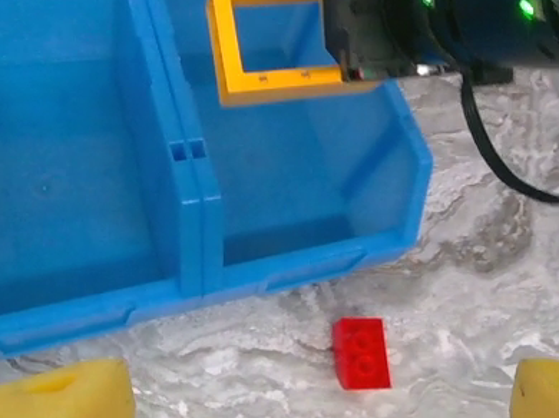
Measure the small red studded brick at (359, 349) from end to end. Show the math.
Real size ≈ 4.7 cm
Endpoints: (356, 317), (363, 389)
Size in the image = √((363 − 356)² + (389 − 317)²) = 72 px
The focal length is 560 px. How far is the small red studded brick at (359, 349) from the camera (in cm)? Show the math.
Depth = focal length × real size / size in the image = 560 × 4.7 / 72 = 36.6 cm
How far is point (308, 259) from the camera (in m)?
0.360
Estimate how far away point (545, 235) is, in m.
0.508
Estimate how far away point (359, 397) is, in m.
0.385
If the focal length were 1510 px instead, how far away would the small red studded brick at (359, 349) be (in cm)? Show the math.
Depth = focal length × real size / size in the image = 1510 × 4.7 / 72 = 98.6 cm
